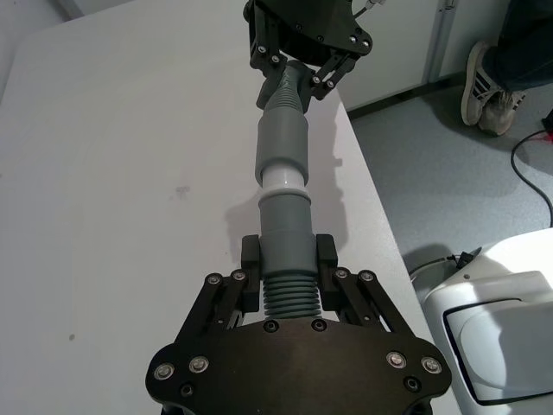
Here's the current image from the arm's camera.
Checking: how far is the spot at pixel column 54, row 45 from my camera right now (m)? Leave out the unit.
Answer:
0.616
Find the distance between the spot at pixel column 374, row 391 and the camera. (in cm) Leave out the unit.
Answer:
10.2
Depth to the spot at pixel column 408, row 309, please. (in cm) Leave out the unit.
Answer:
27.4
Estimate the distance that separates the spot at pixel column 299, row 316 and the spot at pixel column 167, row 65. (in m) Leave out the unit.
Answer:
0.495
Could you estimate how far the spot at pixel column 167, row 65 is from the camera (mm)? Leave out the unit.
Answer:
527
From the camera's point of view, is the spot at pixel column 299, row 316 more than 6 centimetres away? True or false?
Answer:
True.
